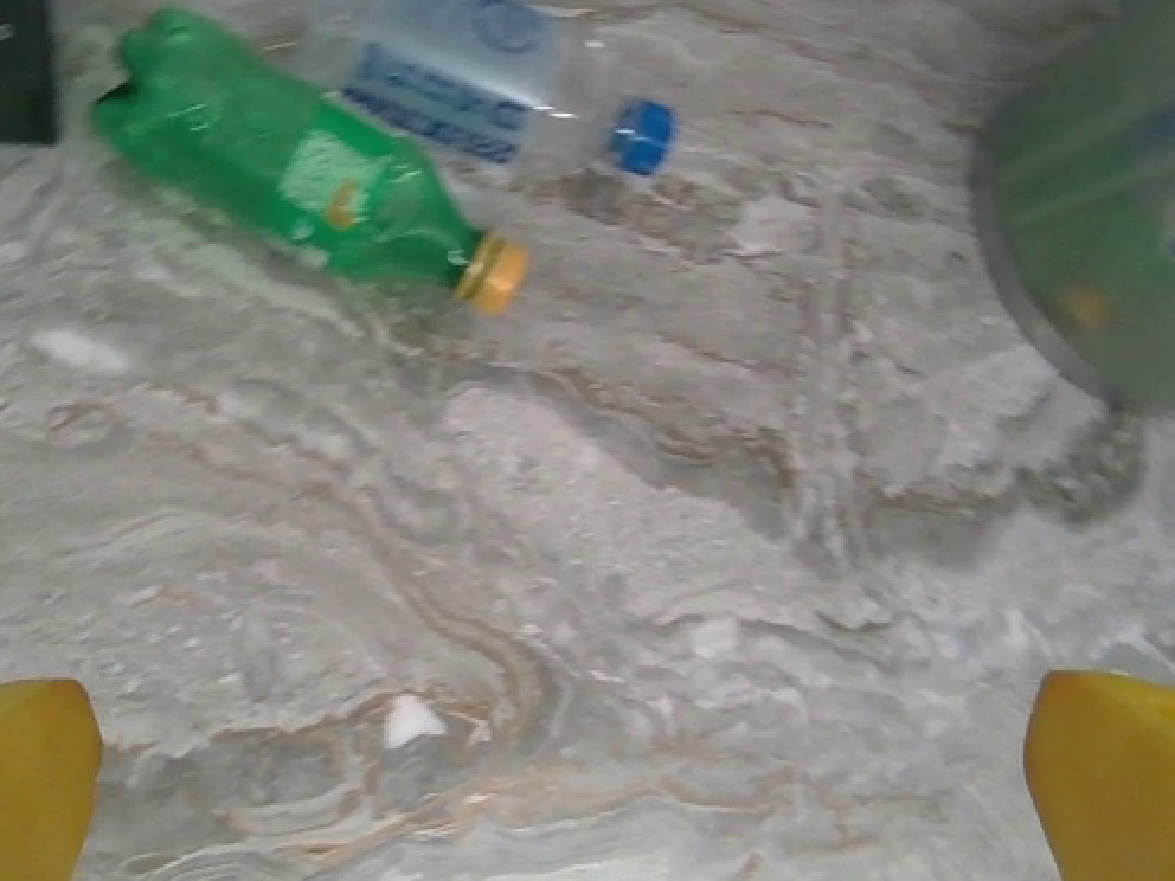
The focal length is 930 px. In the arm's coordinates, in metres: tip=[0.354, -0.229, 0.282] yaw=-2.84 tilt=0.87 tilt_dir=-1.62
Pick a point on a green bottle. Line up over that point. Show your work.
Green bottle: at (285, 166)
Going straight down, the gripper lands at: (274, 726)
Error right in the picture ≈ -0.022 m
Error up in the picture ≈ 0.182 m
Picture right, in the arm's axes = (cos(yaw), sin(yaw)) = (cos(-2.84), sin(-2.84)) = (-0.955, -0.297)
Picture up, in the arm's axes = (-sin(yaw), cos(yaw)) = (0.297, -0.955)
Move = error right * picture right + error up * picture up = -0.022 * (-0.955, -0.297) + 0.182 * (0.297, -0.955) = (0.075, -0.167) m
Target = tip + move = (0.354, -0.229) + (0.075, -0.167) = (0.429, -0.396) m
Distance to move = sqrt(0.075^2 + (-0.167)^2) = 0.183 m
Lined up already (within 0.02 m)? 0.183 >= 0.02, so no
